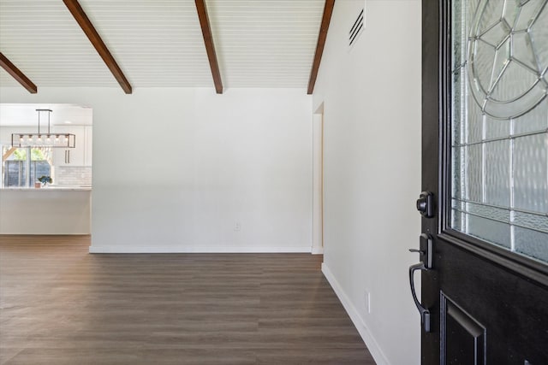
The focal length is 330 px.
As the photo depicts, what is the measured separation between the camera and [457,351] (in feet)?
2.61

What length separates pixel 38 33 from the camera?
4082mm

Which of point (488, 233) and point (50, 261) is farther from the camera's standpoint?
point (50, 261)

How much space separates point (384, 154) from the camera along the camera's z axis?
197cm

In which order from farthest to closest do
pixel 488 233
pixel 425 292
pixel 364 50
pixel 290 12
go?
pixel 290 12, pixel 364 50, pixel 425 292, pixel 488 233

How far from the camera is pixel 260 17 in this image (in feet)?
12.6

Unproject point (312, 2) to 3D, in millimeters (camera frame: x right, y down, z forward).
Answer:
(426, -2022, 3674)

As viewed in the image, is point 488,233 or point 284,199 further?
point 284,199

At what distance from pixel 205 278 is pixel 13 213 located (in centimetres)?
501

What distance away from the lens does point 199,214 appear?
5141 mm

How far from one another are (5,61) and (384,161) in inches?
198

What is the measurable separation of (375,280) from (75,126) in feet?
30.5

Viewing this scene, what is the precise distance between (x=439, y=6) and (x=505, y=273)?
71 centimetres

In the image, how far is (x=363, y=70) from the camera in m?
2.42

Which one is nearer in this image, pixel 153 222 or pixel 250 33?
pixel 250 33

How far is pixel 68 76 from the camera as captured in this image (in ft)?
15.8

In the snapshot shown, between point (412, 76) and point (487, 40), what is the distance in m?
0.89

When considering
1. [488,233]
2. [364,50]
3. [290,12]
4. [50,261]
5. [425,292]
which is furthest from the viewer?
[50,261]

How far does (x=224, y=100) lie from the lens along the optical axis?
5.11 metres

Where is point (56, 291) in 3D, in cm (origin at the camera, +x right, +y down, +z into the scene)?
(-225, 113, 340)

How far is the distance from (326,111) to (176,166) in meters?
2.52

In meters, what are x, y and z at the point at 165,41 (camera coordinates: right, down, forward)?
(-1.38, -1.80, 4.19)

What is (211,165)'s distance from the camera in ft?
16.8
